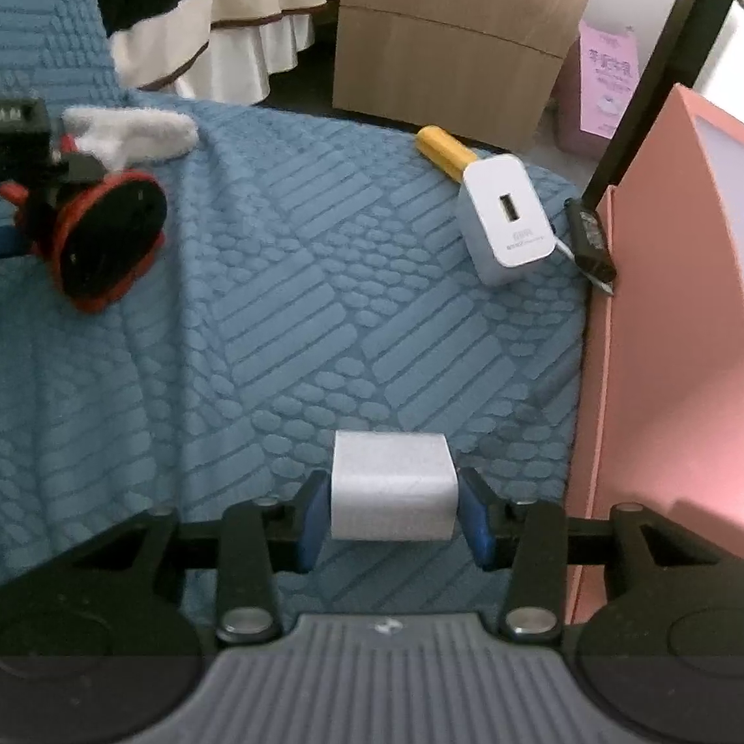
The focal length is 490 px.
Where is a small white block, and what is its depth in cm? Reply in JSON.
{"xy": [395, 484], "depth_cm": 12.7}
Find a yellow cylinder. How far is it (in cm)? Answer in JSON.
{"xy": [435, 143], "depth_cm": 28.7}
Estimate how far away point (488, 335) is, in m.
0.252
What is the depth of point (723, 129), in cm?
19.6
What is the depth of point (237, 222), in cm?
26.3
